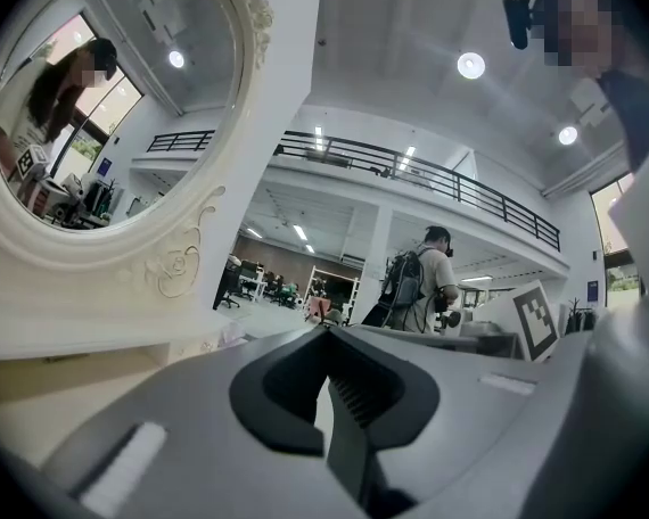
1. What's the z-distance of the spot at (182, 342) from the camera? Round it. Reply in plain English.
Relative to the camera, the spot at (182, 342) sits at a depth of 10 in.
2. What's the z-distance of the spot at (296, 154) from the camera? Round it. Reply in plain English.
Relative to the camera, the spot at (296, 154) sits at a depth of 108 in.
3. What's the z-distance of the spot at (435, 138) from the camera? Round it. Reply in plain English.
Relative to the camera, the spot at (435, 138) sits at a depth of 132 in.
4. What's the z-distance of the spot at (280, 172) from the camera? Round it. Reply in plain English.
Relative to the camera, the spot at (280, 172) sits at a depth of 101 in.
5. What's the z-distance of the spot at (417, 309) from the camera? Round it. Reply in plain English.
Relative to the camera, the spot at (417, 309) sits at a depth of 40 in.
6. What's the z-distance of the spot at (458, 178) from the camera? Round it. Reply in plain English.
Relative to the camera, the spot at (458, 178) sits at a depth of 105 in.
